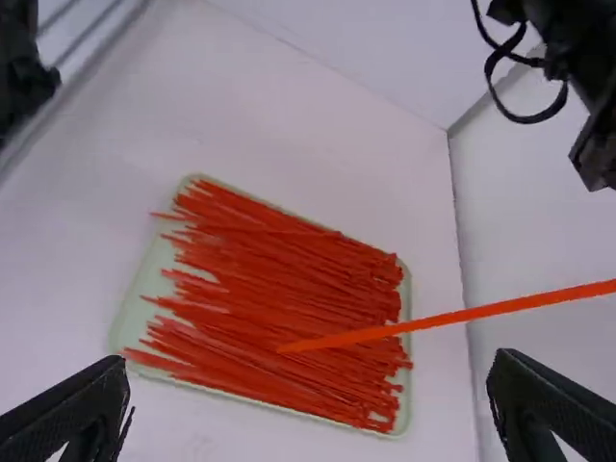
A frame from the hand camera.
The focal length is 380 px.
Counting only the direction the gripper points, the shallow white plastic dish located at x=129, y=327 is ahead of the jaw tips by 23.9 cm.
Measured left/right from the fingertips, the shallow white plastic dish sits 18.9 cm left.
